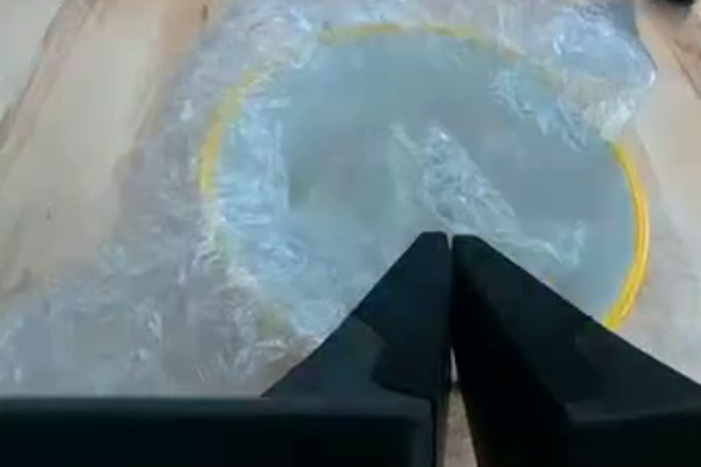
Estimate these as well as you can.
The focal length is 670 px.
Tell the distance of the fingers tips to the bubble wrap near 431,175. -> 2.3 centimeters
